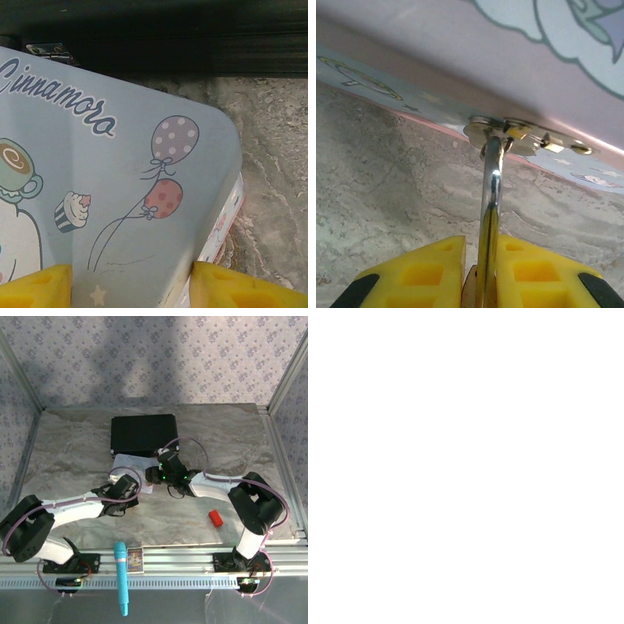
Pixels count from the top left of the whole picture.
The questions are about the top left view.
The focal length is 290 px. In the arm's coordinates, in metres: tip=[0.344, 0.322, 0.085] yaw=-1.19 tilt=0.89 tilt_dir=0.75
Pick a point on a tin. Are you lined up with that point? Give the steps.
Tin: at (115, 163)
Going straight down, the gripper lands at: (133, 278)
Gap right in the picture ≈ -0.001 m
Gap up in the picture ≈ 0.038 m
Picture right, in the arm's axes = (cos(yaw), sin(yaw)) = (cos(-1.19), sin(-1.19)) = (0.372, -0.928)
Picture up, in the arm's axes = (-sin(yaw), cos(yaw)) = (0.928, 0.372)
Move = gap right · picture right + gap up · picture up = -0.001 · (0.372, -0.928) + 0.038 · (0.928, 0.372) = (0.035, 0.015) m
Target = tip + move = (0.344, 0.322) + (0.035, 0.015) = (0.379, 0.337) m
Distance to move = √(0.035² + 0.015²) = 0.038 m
Lined up (within 0.02 m)? 0.038 ≥ 0.02, so no
